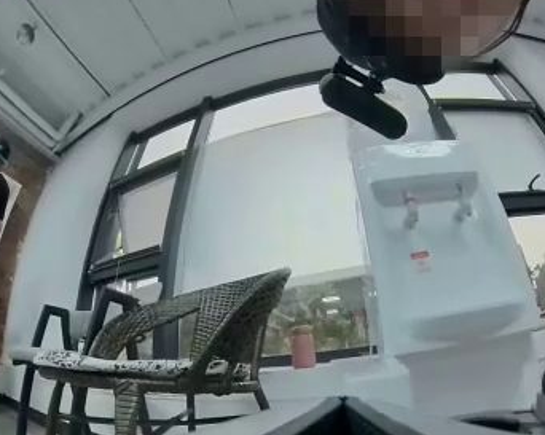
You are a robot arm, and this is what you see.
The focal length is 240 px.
* **line length the spot at x=475, y=341 to the spot at x=246, y=125 (centimeters):** 206.2
* **true distance the spot at x=534, y=255 to the wicker chair near x=180, y=338 (centimeters):** 200.0
* **lens-to-wicker chair near x=180, y=338 distance (centimeters):** 123.3
* **larger camera distance the spot at x=475, y=341 or the spot at x=233, y=250:** spot at x=233, y=250
* **the spot at x=233, y=250 to the spot at x=211, y=109 dist (centimeters):** 151.0
* **measured depth of the spot at x=469, y=319 (centimeters):** 26.2
